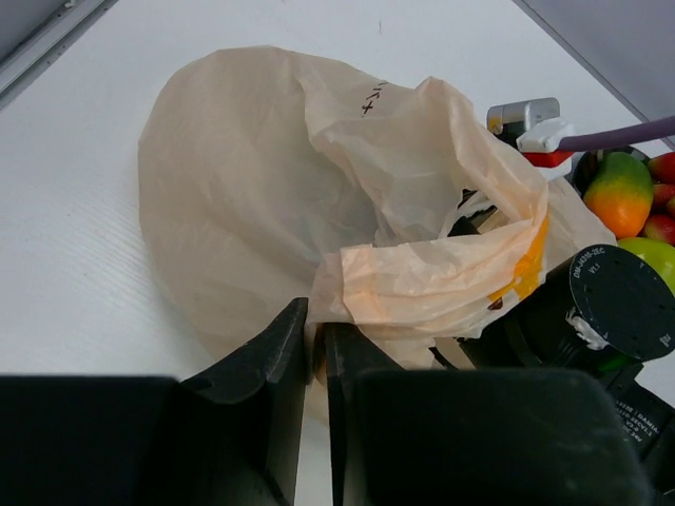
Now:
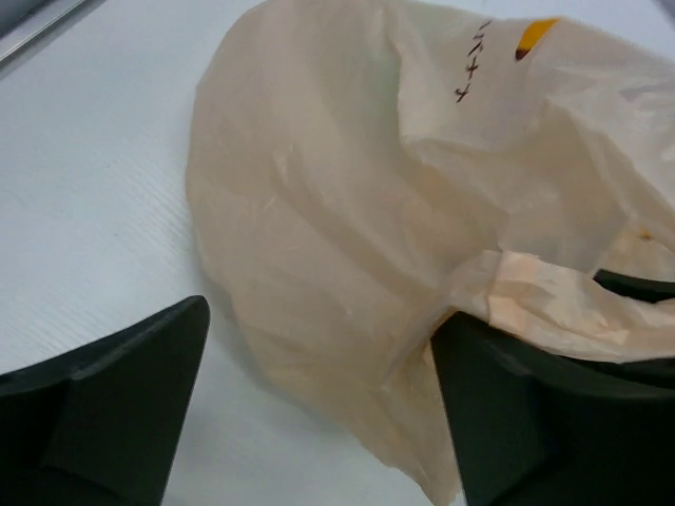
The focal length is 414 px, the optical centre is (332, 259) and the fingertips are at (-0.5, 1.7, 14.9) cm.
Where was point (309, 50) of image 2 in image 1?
[232, 95]
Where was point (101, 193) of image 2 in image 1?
[66, 239]
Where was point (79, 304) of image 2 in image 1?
[61, 341]
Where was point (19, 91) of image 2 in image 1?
out of view
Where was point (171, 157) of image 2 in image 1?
[124, 199]
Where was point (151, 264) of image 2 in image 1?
[120, 295]
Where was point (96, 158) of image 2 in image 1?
[57, 209]
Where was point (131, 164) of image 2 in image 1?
[90, 211]
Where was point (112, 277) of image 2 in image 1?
[87, 313]
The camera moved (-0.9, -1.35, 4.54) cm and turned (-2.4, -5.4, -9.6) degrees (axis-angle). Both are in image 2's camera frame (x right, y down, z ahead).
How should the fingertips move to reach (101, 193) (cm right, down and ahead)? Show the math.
Match in image 1: (66, 239)
Lens distortion: small, but the parallax is too slight for a reliable depth
Depth by eye ≈ 26.2 cm
Right of the camera ≈ -14.8 cm
Down from the camera ≈ -4.2 cm
Offset = (right, down, depth) − fingertips = (-14.8, -4.2, 26.2) − (-0.5, 1.7, 14.9) = (-14.3, -5.9, 11.3) cm
Is that point where the fingertips would close? no
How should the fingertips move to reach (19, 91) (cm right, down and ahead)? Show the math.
Match in image 1: out of view, so can't triangulate
Depth by eye ≈ 25.6 cm
Right of the camera ≈ -19.7 cm
Down from the camera ≈ -10.6 cm
Offset = (right, down, depth) − fingertips = (-19.7, -10.6, 25.6) − (-0.5, 1.7, 14.9) = (-19.2, -12.3, 10.7) cm
Is that point where the fingertips would close? no
